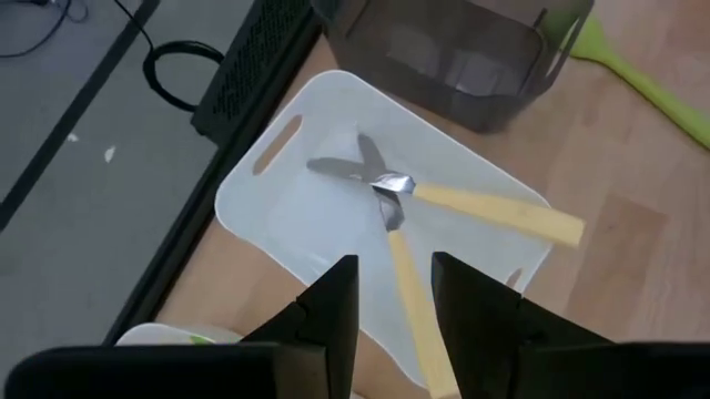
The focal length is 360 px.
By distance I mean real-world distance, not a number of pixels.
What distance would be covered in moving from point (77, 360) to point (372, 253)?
27.0 centimetres

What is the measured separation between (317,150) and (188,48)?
3.062ft

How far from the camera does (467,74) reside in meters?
0.333

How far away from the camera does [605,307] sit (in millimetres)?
279

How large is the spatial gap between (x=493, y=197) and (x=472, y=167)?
0.084ft

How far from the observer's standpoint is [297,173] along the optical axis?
315 mm

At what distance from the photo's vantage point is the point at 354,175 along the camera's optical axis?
0.297 metres

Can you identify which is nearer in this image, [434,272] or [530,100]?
[434,272]

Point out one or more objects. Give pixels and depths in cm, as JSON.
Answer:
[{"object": "white bin", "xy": [277, 211], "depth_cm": 31.4}]

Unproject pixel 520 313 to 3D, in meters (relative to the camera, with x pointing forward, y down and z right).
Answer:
(0.067, 0.021, 0.031)

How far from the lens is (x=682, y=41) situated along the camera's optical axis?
1.058 feet

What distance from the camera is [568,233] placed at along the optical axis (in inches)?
8.03

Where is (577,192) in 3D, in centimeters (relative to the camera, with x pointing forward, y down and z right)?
(30.1, -0.9, 18.5)

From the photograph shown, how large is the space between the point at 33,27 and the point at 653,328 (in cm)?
207.0

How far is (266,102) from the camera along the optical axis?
0.329m

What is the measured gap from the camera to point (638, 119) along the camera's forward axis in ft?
1.017

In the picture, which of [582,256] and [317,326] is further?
[582,256]

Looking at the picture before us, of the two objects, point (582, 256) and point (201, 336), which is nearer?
point (201, 336)
